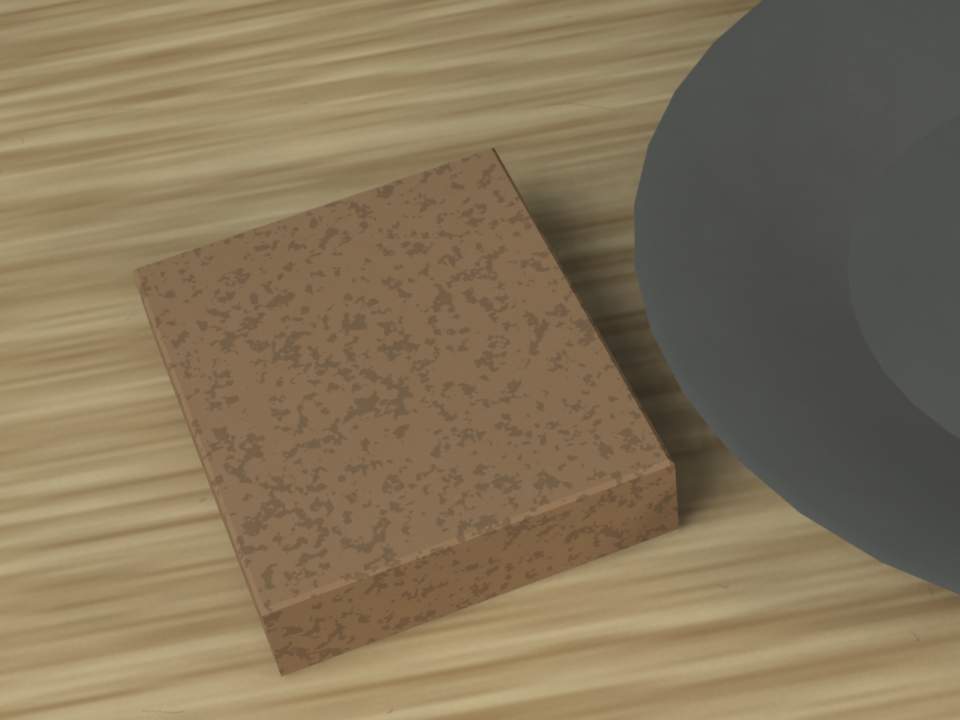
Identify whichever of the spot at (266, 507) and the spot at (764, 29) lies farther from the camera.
spot at (764, 29)
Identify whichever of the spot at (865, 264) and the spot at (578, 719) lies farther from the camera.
spot at (865, 264)
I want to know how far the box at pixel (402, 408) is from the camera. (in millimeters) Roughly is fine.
392
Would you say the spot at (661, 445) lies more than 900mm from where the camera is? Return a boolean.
False
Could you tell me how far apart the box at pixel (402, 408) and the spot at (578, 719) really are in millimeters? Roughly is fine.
65
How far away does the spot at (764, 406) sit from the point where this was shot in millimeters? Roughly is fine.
389
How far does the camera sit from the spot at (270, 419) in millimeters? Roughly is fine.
393
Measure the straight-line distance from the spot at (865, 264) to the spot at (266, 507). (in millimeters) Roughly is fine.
129
